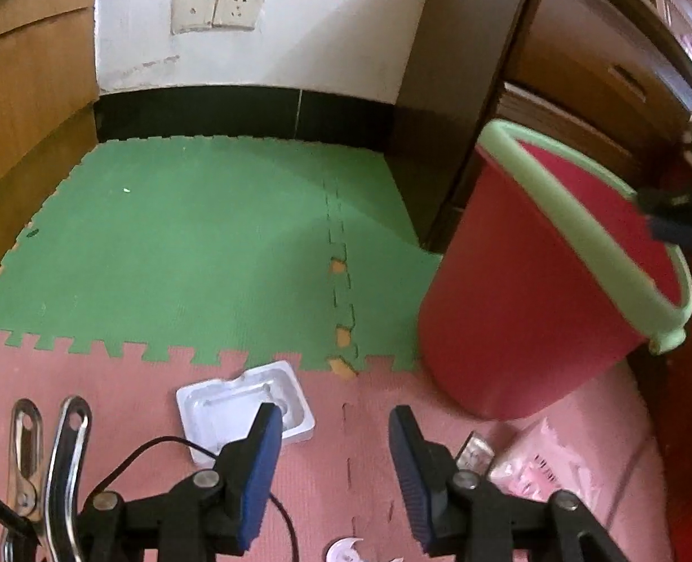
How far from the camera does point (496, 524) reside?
49mm

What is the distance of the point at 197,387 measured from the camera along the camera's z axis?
11.57 inches

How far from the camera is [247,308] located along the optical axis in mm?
387

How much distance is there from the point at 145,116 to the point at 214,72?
7.38 inches

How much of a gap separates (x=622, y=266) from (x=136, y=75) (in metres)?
0.839

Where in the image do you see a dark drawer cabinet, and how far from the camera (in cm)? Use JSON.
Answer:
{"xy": [573, 87], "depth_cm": 31.7}

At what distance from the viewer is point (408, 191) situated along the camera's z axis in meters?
0.592

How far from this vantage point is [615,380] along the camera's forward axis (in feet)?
1.450

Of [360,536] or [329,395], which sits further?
[329,395]

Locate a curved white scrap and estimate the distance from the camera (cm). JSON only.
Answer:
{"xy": [356, 560], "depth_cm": 22.8}

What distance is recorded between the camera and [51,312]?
1.047ft

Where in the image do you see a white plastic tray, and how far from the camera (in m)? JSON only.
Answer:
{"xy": [235, 413], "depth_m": 0.293}

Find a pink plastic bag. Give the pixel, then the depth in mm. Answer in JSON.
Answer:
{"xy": [545, 464], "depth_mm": 262}

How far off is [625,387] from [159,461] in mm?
689

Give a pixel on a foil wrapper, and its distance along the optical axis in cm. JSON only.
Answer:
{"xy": [475, 453], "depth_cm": 31.6}

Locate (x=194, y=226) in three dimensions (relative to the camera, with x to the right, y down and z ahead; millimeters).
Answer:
(-217, -83, 465)

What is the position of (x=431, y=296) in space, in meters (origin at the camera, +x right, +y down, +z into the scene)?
(0.091, 0.015, 0.359)

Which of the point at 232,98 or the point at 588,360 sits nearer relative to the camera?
the point at 588,360

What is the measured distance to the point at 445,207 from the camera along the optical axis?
1.542ft

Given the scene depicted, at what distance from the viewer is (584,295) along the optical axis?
184 mm

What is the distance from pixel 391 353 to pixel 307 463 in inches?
6.22

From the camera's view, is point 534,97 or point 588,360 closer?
point 588,360
